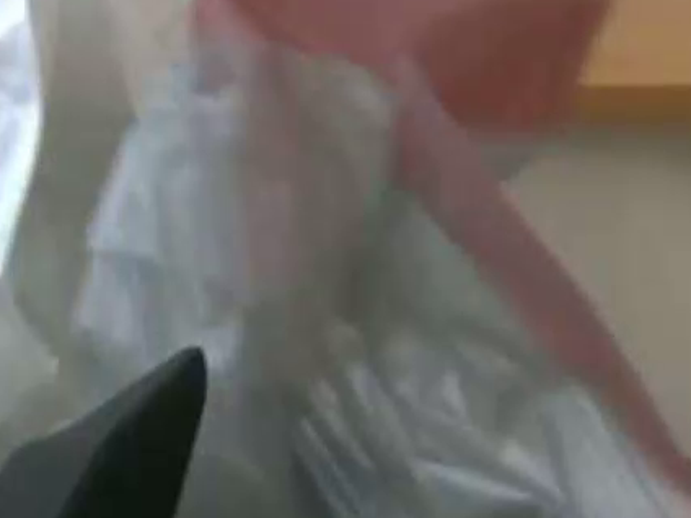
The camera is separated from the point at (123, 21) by 376 millimetres.
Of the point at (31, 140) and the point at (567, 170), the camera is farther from the point at (567, 170).
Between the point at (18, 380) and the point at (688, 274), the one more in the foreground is the point at (688, 274).
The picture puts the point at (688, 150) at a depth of 326 millimetres.
